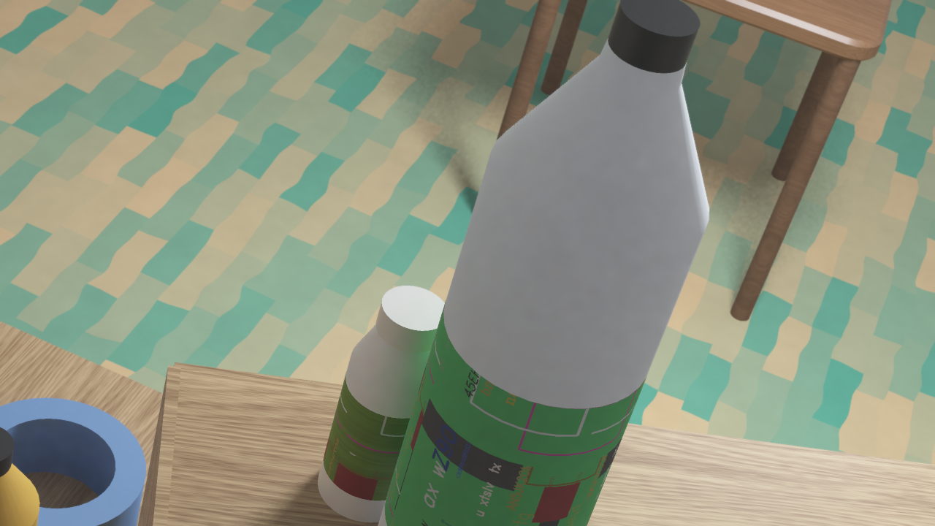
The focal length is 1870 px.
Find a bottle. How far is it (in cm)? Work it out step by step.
Position in the image: (560, 291)
Edge pixels: (463, 243), (674, 307)
Apparent span = sqrt((674 - 463)^2 + (307 - 243)^2) = 220 px
True span ≈ 8.5 cm
Distance from the camera = focal length * true span / apparent span = 1870 * 8.5 / 220 = 72.2 cm
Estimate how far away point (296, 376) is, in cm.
227.5
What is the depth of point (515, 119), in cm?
249.9
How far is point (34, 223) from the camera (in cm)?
238.1
